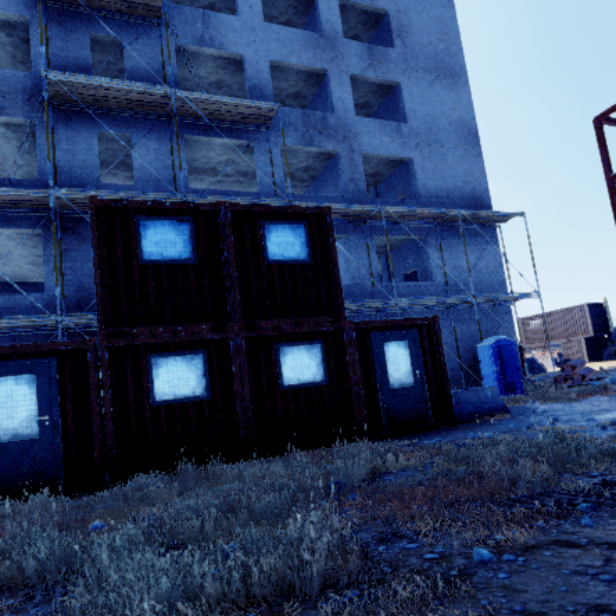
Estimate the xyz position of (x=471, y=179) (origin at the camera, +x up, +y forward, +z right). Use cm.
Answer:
(650, 2345, 835)

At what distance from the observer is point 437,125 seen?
2334 centimetres

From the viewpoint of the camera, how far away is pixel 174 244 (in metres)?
8.62

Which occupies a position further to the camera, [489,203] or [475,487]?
[489,203]

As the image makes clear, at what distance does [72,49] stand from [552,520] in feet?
67.1

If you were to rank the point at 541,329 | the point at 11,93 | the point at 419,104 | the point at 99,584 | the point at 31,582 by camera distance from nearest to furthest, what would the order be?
1. the point at 99,584
2. the point at 31,582
3. the point at 11,93
4. the point at 419,104
5. the point at 541,329

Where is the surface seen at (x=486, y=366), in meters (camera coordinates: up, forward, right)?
(-2.45, 18.03, 7.23)

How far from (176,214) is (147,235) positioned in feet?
2.39

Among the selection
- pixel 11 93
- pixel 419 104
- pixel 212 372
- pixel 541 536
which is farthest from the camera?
pixel 419 104

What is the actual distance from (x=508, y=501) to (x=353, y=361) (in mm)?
5553

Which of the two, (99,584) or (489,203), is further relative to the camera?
(489,203)

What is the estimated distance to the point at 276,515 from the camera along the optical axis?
4285 mm

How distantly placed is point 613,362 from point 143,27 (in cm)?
3525

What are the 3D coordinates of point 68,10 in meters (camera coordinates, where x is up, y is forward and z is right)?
(11.02, 17.17, -8.93)

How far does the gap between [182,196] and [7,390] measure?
387 inches

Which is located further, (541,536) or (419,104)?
(419,104)

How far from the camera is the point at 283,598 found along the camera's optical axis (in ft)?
8.71

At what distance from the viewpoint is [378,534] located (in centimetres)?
355

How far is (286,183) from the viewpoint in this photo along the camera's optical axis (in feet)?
79.3

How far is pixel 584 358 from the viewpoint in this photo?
34.8 m

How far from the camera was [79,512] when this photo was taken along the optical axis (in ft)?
18.0

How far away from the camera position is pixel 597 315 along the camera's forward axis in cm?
3545

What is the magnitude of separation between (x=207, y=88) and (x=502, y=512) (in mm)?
23111
